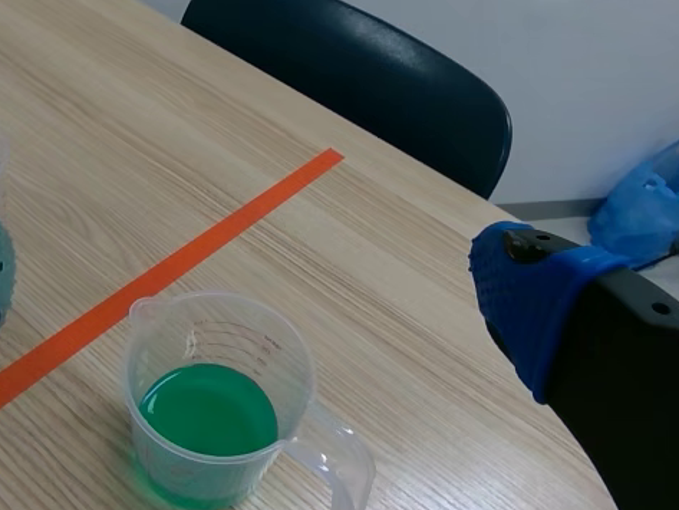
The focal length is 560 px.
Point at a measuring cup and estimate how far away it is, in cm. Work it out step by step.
Pixel: (233, 331)
Endpoints: (214, 508), (281, 315)
Size in pixels = √((281 − 214)² + (508 − 315)²) = 204 px
Actual size ≈ 10.3 cm
Depth = focal length × actual size / size in pixels = 560 × 10.3 / 204 = 28.3 cm
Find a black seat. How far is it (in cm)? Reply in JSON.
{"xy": [379, 78], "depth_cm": 64.5}
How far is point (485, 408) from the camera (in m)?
0.39
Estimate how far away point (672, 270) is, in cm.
202.3
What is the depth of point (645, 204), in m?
1.81
